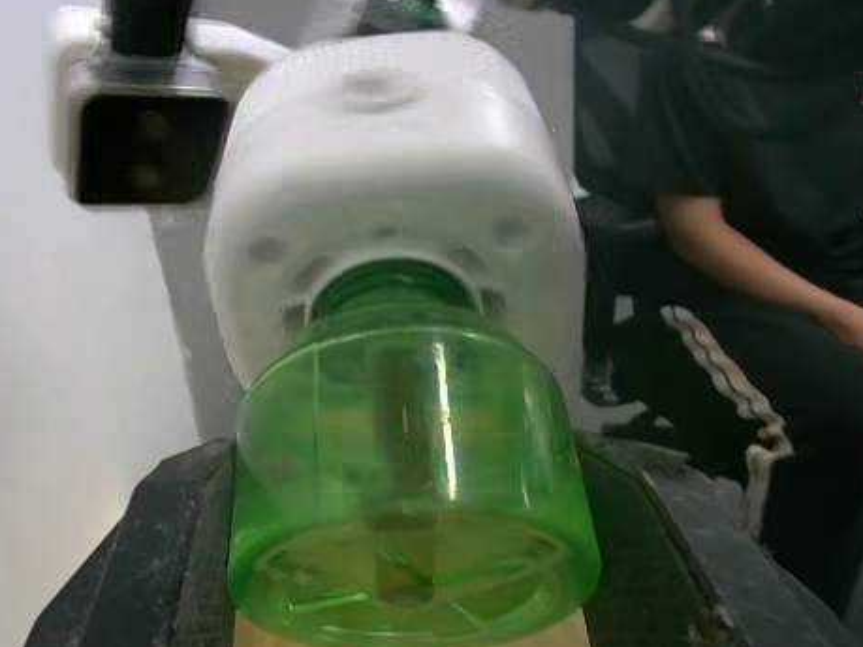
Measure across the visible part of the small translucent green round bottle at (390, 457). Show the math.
Actual span: about 4.0 cm
Edges: (237, 457), (576, 457)
Span in the image = 576 - 237 = 339 px
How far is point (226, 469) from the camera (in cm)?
9.0
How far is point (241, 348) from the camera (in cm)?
11.6
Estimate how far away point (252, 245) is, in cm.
10.2
